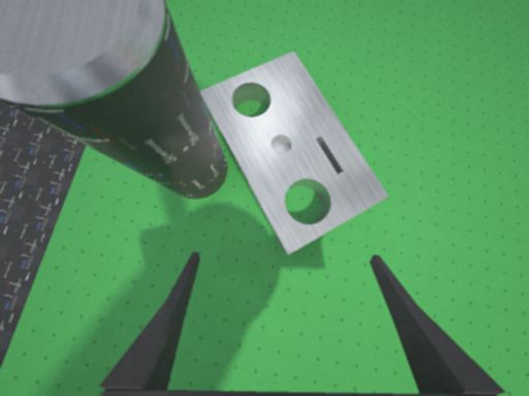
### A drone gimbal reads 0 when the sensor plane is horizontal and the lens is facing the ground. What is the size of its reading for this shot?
11°.

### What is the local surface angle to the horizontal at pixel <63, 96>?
45°.

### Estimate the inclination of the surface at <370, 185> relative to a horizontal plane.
0°.

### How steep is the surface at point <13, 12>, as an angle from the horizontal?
0°.

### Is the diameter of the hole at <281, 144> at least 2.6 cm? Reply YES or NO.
NO.

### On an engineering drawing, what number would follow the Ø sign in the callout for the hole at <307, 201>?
3.7 cm.

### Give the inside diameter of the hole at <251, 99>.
3.4 cm.

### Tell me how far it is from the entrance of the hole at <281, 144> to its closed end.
1.0 cm.

